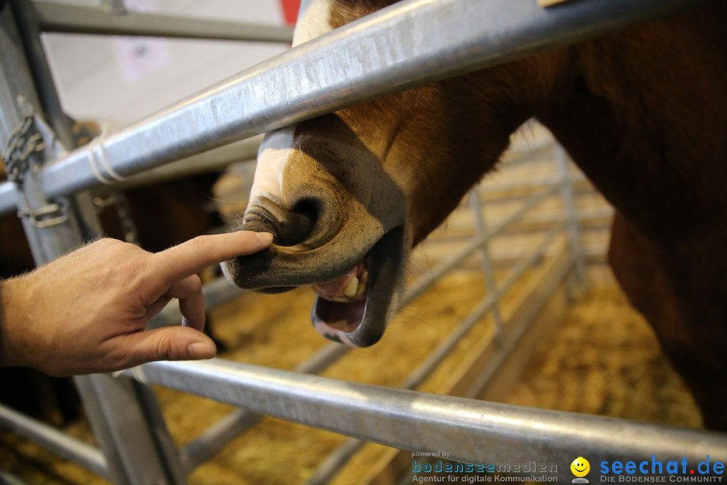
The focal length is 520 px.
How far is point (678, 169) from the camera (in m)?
0.839
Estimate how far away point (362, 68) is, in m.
0.497
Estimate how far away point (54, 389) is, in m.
2.097
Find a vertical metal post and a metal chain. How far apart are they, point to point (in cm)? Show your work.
Vertical metal post: pixel (487, 265), depth ≈ 185.7 cm
Metal chain: pixel (23, 148), depth ≈ 80.6 cm
Offset across the image ≈ 100.6 cm
Depth offset = 185.7 - 80.6 = 105.1 cm
Total distance = √(offset across the image² + depth offset²) = √(100.6² + 105.1²) = 145.5 cm
